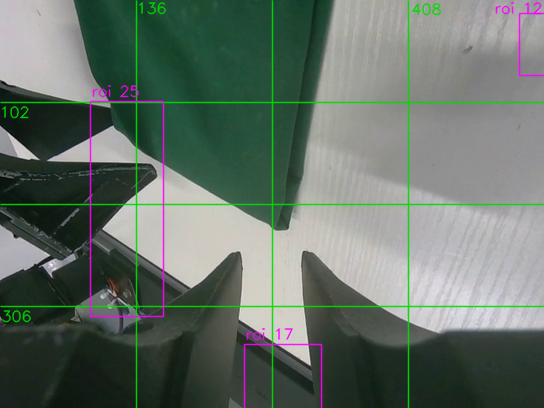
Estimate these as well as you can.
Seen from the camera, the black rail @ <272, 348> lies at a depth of thirty-one centimetres.
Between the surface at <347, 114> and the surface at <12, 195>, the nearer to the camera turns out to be the surface at <347, 114>.
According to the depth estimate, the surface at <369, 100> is fifteen centimetres from the camera.
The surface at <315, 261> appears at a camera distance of twelve centimetres.
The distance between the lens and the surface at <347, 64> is fifteen centimetres.
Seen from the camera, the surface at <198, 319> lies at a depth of eight centimetres.
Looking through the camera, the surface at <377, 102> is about fifteen centimetres away.
